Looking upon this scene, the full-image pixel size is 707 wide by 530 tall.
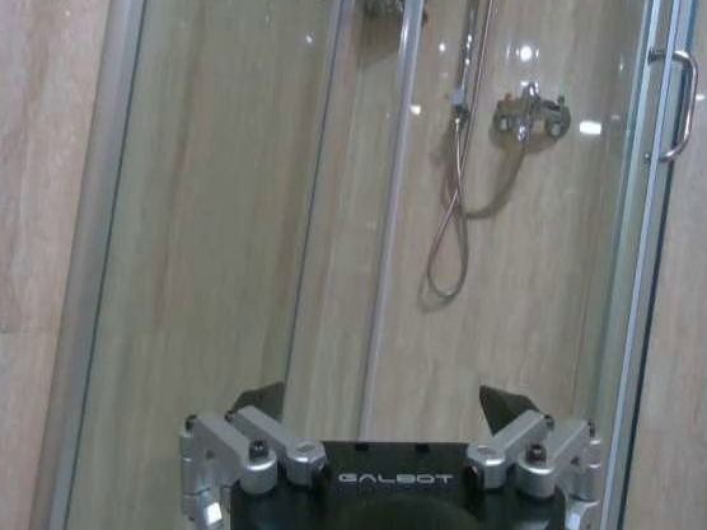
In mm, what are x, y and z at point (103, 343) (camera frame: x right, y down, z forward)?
(-391, 92, 661)

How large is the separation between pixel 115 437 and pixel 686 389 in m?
1.277

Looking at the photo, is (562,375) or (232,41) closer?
(232,41)

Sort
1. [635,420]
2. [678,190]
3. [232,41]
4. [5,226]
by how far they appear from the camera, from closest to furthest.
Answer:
[5,226] < [635,420] < [232,41] < [678,190]

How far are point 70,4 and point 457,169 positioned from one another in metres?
0.996

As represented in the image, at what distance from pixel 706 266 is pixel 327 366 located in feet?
3.497

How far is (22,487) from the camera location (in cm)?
62.0

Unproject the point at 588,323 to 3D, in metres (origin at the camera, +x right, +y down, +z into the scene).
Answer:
(0.632, 0.117, 1.109)

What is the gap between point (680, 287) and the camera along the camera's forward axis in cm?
105.1

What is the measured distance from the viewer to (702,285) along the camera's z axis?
103.4 cm

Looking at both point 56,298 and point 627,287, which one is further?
point 627,287

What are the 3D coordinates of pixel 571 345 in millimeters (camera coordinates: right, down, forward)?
(598, 164, 1131)

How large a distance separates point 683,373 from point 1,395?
1393mm

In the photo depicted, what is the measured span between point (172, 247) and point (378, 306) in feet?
1.341

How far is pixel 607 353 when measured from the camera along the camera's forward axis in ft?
2.570

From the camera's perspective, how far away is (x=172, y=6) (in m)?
0.704

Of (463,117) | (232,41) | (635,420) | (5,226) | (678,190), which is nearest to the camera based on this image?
(5,226)

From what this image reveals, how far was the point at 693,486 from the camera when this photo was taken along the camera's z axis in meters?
1.013

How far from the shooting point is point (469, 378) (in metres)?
1.222

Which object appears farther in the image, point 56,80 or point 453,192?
point 453,192

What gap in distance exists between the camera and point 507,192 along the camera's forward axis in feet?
4.010

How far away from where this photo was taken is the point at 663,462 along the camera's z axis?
1.038 meters

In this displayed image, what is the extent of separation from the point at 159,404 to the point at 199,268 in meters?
0.199
